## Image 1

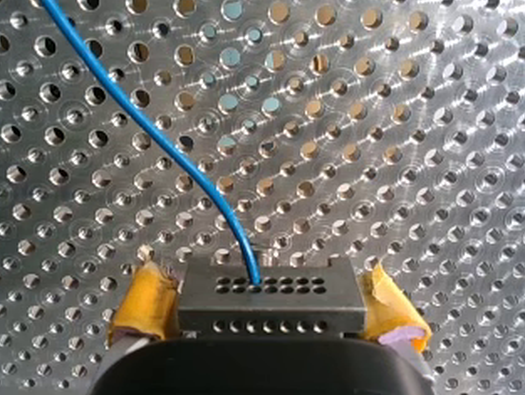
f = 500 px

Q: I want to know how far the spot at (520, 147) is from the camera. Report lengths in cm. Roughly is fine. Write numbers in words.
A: Twenty-five centimetres.
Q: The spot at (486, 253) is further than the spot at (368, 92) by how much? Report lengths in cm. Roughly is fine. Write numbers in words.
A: Four centimetres.
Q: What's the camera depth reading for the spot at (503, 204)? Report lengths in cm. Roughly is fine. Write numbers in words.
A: Twenty-six centimetres.
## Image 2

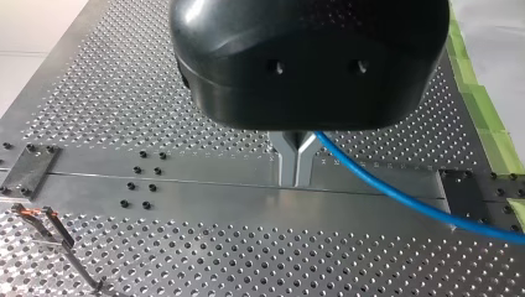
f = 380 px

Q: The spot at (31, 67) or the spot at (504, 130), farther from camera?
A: The spot at (31, 67).
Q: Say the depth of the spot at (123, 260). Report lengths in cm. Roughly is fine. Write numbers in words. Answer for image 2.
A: Forty-seven centimetres.
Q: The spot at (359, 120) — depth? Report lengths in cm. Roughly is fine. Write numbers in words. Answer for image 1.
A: Twenty-four centimetres.
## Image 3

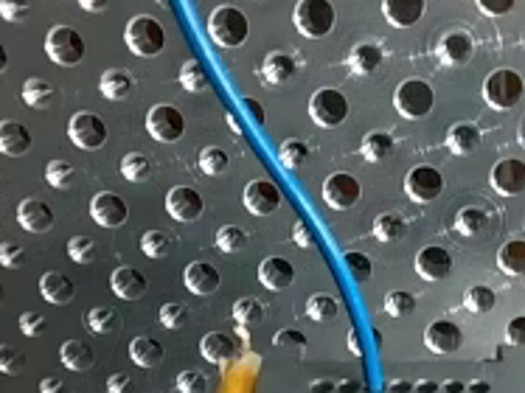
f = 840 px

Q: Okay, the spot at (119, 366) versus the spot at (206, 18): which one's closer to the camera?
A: The spot at (206, 18).
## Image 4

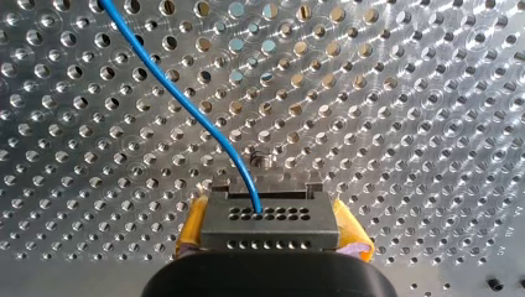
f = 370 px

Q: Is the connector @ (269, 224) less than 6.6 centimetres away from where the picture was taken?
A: No.
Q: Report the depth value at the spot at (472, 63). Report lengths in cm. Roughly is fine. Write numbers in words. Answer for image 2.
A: Seventy-five centimetres.
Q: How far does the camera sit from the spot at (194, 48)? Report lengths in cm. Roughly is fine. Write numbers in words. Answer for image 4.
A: Twenty-three centimetres.
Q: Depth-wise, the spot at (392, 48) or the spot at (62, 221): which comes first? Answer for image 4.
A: The spot at (392, 48).
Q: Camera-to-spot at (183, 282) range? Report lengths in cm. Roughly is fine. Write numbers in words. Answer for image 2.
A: Forty-five centimetres.
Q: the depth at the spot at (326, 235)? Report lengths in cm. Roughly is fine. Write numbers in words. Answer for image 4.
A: Eleven centimetres.
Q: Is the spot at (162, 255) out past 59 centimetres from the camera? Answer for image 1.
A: No.
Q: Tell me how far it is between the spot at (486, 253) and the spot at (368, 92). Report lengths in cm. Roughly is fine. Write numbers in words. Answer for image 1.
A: Eleven centimetres.
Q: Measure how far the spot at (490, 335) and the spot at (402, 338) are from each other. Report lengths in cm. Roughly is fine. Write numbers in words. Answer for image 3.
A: Two centimetres.
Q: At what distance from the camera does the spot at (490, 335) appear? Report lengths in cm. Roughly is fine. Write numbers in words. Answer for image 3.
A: Twenty centimetres.
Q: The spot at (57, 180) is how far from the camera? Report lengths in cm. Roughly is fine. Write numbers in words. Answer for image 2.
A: Fifty-four centimetres.
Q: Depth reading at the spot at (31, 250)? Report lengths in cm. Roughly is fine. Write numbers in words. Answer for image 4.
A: Thirty centimetres.
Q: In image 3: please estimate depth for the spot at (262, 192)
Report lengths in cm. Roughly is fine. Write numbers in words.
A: Twenty-one centimetres.
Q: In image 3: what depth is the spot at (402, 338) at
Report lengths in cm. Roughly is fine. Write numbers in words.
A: Twenty-one centimetres.
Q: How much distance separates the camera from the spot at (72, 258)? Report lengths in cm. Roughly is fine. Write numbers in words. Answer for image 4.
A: Thirty centimetres.
